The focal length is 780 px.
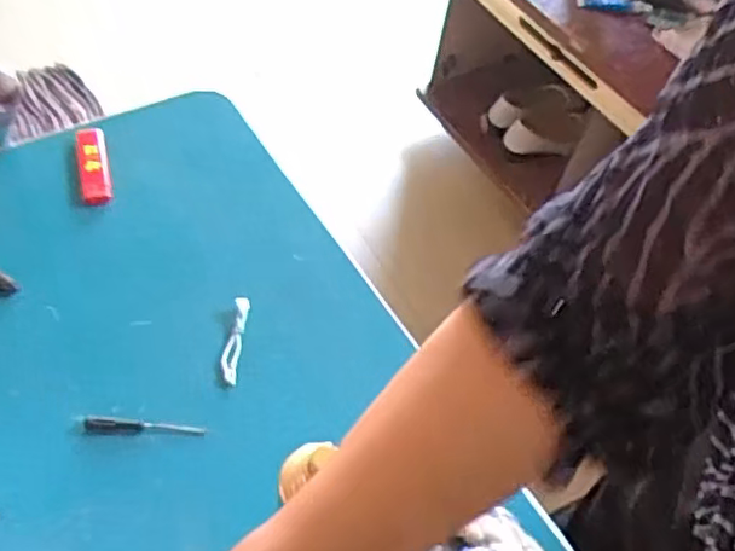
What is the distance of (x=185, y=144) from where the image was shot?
71.8 cm

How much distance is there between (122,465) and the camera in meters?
0.549

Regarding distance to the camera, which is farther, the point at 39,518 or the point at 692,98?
the point at 39,518

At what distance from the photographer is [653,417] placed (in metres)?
0.329

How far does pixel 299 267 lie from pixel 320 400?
0.407ft

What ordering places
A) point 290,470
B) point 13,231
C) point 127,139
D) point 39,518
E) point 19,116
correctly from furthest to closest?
point 19,116 → point 127,139 → point 13,231 → point 39,518 → point 290,470

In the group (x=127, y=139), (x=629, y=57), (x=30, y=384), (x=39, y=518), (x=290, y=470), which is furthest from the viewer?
(x=629, y=57)

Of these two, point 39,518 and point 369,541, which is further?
point 39,518

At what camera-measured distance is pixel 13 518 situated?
1.694 feet

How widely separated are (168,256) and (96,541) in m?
0.236

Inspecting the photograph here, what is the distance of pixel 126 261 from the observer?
25.41 inches

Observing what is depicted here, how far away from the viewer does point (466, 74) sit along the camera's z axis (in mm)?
1648

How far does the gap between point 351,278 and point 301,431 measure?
14.4 centimetres

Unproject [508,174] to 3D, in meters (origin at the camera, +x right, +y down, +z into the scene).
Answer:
(0.272, -0.195, 1.506)

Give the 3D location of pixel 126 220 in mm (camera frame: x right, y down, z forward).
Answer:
(-207, -47, 668)

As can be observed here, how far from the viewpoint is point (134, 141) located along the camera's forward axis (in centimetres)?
70.9

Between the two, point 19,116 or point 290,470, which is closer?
point 290,470

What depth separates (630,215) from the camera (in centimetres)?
27.6

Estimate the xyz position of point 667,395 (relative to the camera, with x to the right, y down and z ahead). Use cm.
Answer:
(12.6, 5.0, 32.6)

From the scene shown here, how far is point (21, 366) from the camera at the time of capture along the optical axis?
22.87 inches

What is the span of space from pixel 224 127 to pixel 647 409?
518 mm

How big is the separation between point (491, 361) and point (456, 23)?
1.283m

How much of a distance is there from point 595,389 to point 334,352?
0.323 m
